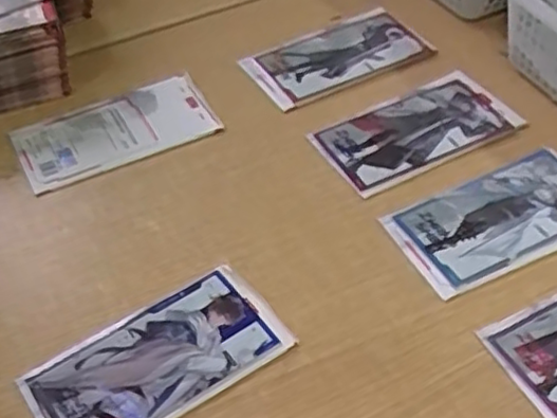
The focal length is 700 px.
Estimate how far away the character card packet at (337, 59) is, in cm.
63.6
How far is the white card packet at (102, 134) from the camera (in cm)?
58.1
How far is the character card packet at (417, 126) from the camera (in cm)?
57.1
